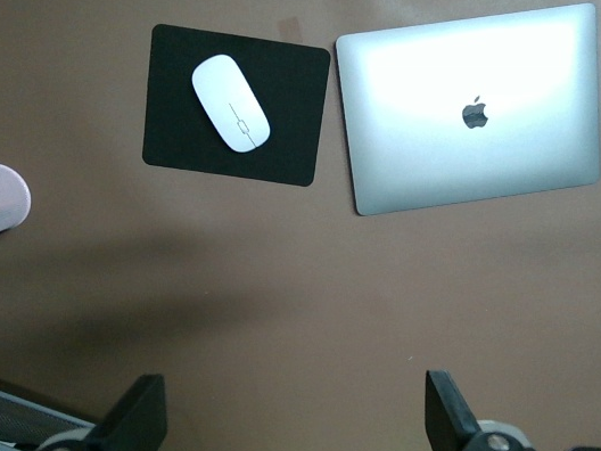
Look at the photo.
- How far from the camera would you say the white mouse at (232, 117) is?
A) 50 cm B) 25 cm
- A
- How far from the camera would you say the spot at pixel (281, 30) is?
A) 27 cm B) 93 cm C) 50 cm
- C
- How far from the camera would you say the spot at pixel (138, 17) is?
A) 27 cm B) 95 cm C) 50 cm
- C
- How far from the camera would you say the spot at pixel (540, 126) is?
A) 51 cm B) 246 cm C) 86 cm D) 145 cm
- A
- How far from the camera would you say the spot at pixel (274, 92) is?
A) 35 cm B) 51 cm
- B
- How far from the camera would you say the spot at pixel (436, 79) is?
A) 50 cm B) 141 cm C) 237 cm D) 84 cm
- A
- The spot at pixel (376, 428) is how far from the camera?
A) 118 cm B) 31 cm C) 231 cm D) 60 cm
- D
